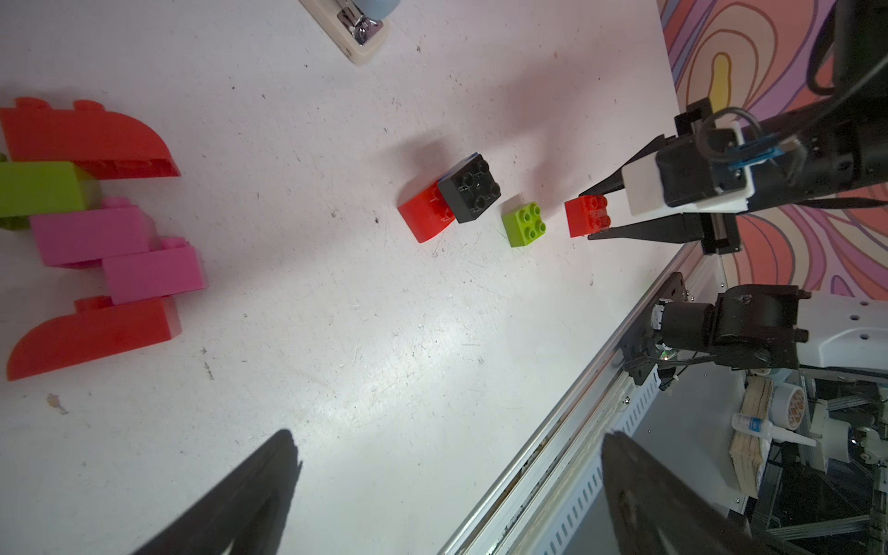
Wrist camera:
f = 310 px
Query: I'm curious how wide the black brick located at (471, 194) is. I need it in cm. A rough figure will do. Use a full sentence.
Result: From the image, the width of the black brick located at (471, 194) is estimated at 4 centimeters.
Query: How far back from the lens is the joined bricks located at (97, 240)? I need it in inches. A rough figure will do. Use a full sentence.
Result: Along the camera's viewing axis, the joined bricks located at (97, 240) is 5 inches out.
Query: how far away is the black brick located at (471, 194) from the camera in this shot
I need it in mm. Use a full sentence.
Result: The range from the camera to the black brick located at (471, 194) is 213 millimeters.
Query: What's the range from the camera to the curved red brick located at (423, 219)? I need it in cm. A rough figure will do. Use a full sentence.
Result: The curved red brick located at (423, 219) appears at a camera distance of 23 centimeters.
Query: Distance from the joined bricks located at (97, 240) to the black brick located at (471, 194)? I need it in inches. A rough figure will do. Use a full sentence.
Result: Between the black brick located at (471, 194) and the joined bricks located at (97, 240), the distance is 7 inches.
